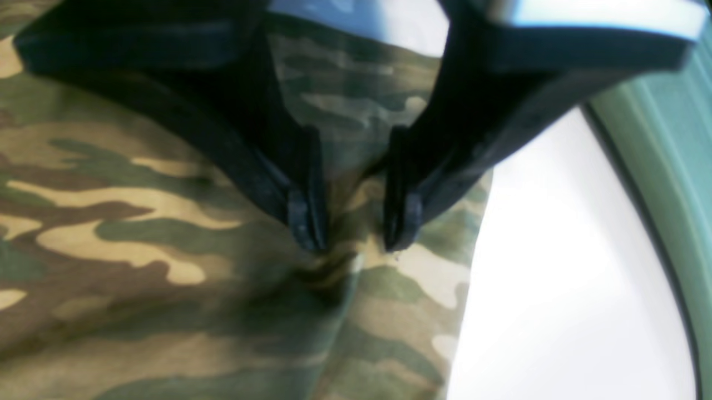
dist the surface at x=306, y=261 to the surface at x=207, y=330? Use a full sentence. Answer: A straight line from the surface at x=306, y=261 to the surface at x=207, y=330 would be 4.2 centimetres long.
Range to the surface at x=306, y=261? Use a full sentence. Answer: The camera's distance to the surface at x=306, y=261 comes out to 12.1 centimetres.
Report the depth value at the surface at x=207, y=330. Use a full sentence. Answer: The z-distance from the camera to the surface at x=207, y=330 is 10.8 centimetres.
